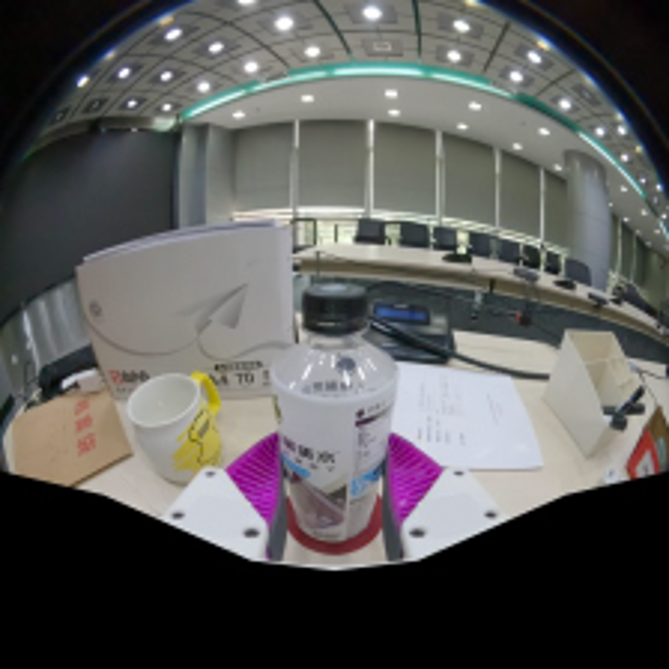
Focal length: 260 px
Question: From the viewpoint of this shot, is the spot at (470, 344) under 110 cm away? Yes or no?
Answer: yes

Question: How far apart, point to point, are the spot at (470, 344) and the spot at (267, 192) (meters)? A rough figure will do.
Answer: 4.93 m

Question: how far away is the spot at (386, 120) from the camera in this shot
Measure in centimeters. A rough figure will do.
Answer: I'd estimate 357 cm.

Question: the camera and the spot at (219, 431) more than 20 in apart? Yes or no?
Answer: no

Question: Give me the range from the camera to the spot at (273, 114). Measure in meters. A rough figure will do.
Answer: It's 3.25 m away.

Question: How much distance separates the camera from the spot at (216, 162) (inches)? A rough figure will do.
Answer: That's 138 in.

